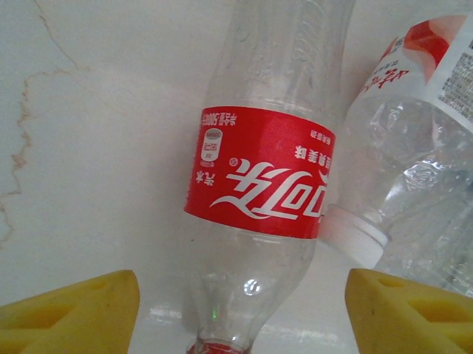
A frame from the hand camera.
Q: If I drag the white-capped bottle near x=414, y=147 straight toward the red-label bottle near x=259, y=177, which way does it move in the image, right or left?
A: left
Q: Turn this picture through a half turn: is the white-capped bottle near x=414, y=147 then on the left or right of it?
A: left
